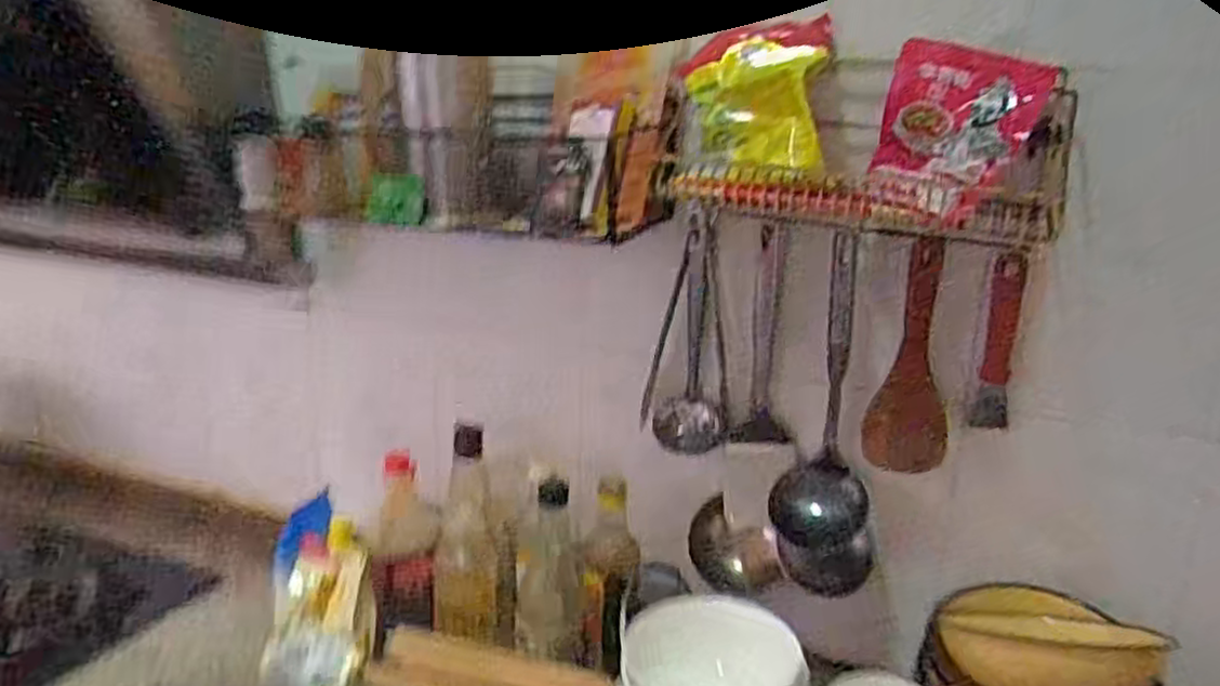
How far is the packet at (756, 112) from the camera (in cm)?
75.9
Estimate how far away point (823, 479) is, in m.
0.834
